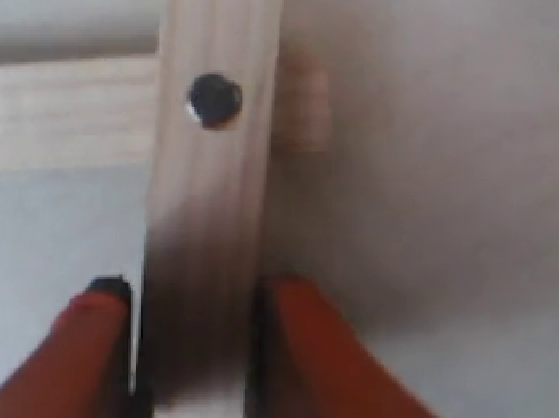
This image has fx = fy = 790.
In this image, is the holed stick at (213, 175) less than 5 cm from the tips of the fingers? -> yes
